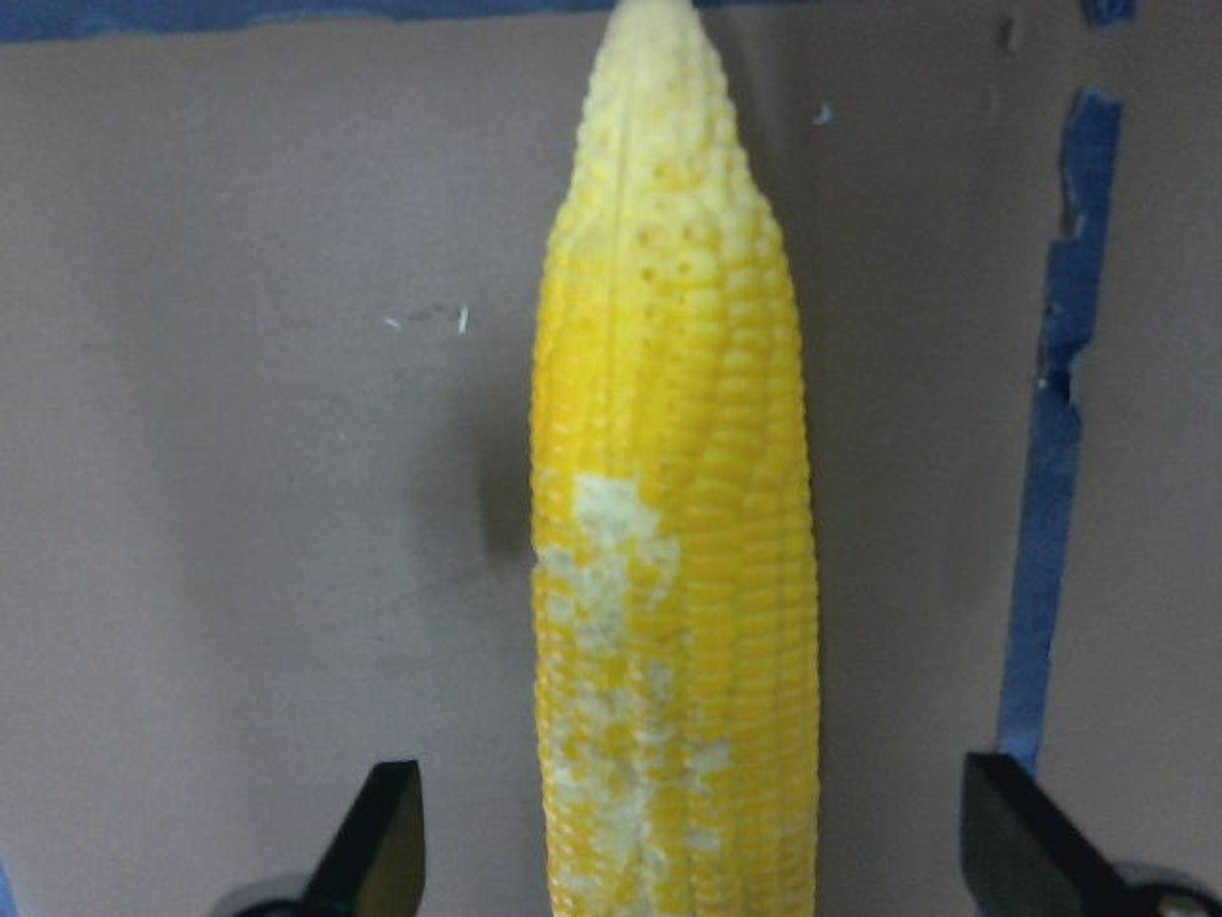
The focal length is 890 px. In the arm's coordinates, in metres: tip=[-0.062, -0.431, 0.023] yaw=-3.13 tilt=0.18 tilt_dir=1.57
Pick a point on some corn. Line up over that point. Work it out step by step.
Corn: pixel (676, 688)
Spot straight below the gripper: (684, 779)
Error right in the picture ~ -0.002 m
Error up in the picture ~ 0.027 m
Picture right, in the arm's axes = (cos(yaw), sin(yaw)) = (cos(-3.13), sin(-3.13)) = (-1.000, -0.012)
Picture up, in the arm's axes = (-sin(yaw), cos(yaw)) = (0.012, -1.000)
Move = error right * picture right + error up * picture up = -0.002 * (-1.000, -0.012) + 0.027 * (0.012, -1.000) = (0.002, -0.027) m
New position = tip + move = (-0.062, -0.431) + (0.002, -0.027) = (-0.060, -0.458) m
Distance to move = sqrt(0.002**2 + (-0.027)**2) = 0.027 m
Lined up to begin with (within 0.02 m)? 0.027 >= 0.02, so no
